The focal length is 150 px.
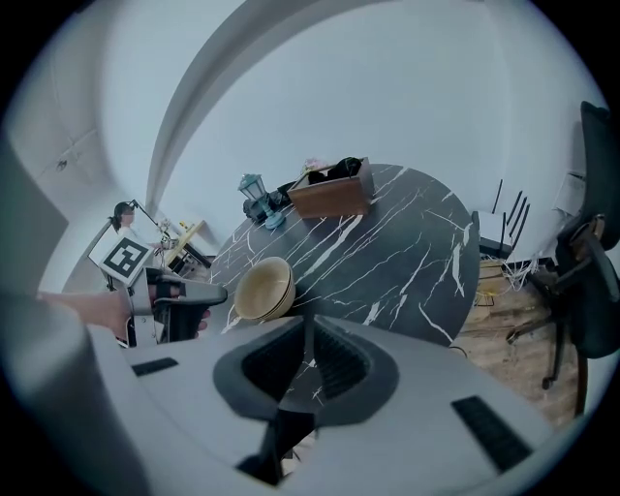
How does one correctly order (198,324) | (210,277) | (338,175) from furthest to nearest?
(210,277) > (338,175) > (198,324)

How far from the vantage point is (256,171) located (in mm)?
778

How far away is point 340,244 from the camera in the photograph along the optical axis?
300 mm

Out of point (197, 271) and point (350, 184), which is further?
point (197, 271)

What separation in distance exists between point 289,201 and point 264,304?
438mm

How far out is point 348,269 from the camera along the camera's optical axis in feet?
0.819

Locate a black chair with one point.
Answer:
[581, 282]

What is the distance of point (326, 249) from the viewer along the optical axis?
30.7 cm

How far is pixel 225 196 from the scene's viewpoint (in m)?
1.025

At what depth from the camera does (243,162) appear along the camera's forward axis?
749 millimetres

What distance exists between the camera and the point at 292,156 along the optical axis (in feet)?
2.128

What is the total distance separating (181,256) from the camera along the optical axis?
112.19 inches

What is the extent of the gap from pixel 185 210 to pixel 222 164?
3.747 ft

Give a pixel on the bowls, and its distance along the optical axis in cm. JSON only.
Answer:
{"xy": [265, 288], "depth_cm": 26.8}

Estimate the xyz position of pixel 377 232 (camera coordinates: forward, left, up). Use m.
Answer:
(0.276, -0.135, 0.026)

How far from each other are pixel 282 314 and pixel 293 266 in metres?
0.115

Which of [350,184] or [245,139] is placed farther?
[245,139]

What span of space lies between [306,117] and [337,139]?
15.9 cm

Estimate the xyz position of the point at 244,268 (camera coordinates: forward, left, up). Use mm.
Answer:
(390, 185, -65)
